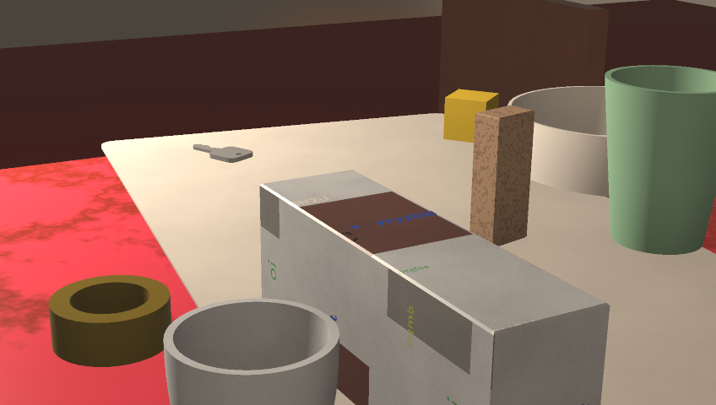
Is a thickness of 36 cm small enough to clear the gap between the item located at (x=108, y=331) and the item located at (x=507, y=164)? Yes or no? no
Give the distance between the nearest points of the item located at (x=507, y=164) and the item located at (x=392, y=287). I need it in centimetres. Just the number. 10
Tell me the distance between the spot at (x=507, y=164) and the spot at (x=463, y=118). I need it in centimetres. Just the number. 20
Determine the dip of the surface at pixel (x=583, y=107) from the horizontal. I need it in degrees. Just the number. 87
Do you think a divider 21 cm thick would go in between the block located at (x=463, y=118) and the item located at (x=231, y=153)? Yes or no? no
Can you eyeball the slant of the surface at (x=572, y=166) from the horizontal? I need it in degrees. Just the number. 86
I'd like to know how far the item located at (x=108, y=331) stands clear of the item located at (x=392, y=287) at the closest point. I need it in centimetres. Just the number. 4
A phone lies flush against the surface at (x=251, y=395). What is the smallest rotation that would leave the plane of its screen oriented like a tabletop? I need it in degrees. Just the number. 89
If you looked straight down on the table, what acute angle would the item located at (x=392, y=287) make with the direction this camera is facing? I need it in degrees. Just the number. 30
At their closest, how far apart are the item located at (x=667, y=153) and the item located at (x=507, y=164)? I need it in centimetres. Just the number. 4
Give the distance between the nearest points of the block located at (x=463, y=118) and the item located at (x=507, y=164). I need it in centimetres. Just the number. 17
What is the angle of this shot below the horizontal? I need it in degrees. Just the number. 19
